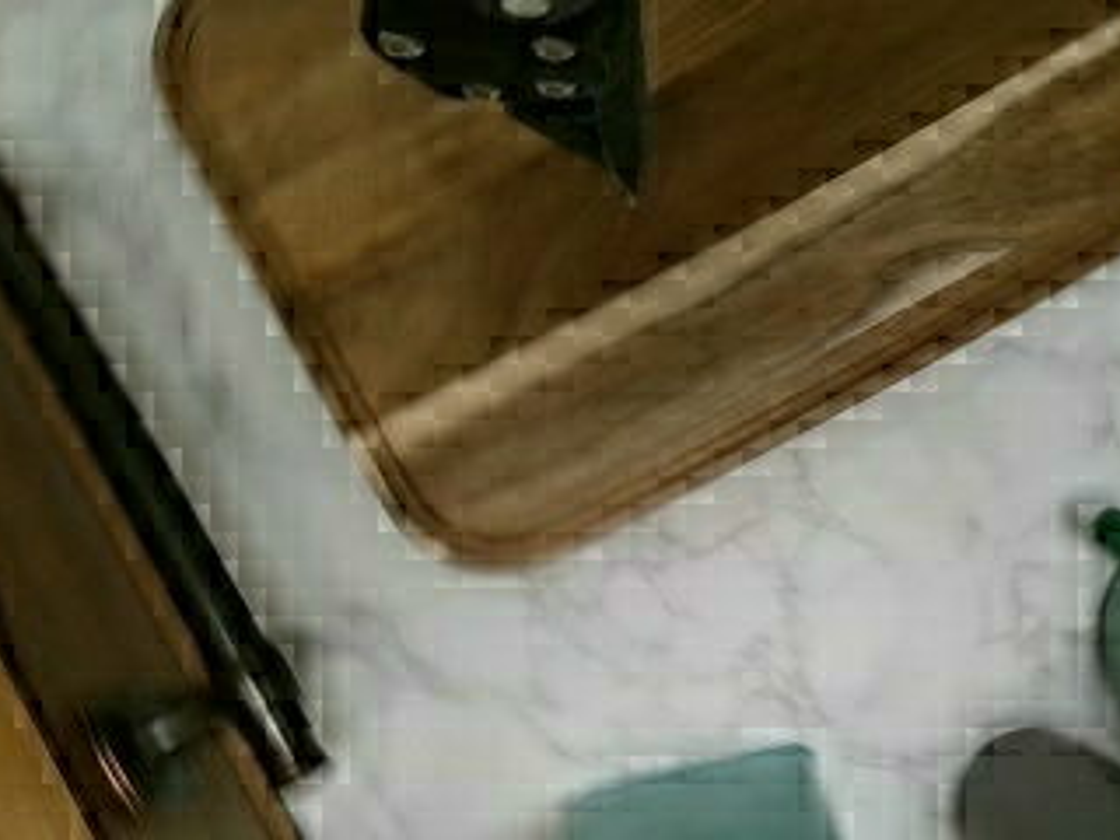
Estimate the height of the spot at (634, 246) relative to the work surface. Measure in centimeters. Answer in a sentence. The spot at (634, 246) is 1.6 cm above the work surface.
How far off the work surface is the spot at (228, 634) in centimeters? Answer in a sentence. The spot at (228, 634) is 8.3 cm above the work surface.
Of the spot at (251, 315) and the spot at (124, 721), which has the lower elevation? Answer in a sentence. The one that's lower is the spot at (251, 315).
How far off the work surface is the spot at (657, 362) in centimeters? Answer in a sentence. The spot at (657, 362) is 1.5 cm above the work surface.
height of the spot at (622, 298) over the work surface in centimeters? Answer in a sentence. The spot at (622, 298) is 1.5 cm above the work surface.
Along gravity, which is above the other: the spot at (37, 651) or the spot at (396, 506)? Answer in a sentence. Of the spot at (37, 651) and the spot at (396, 506), the spot at (37, 651) is higher.
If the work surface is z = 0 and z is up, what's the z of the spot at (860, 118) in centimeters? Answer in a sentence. The spot at (860, 118) is 1.8 cm above the work surface.
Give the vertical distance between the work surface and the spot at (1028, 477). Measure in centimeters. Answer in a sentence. Measured up from the work surface, the spot at (1028, 477) is at 0.0 cm.
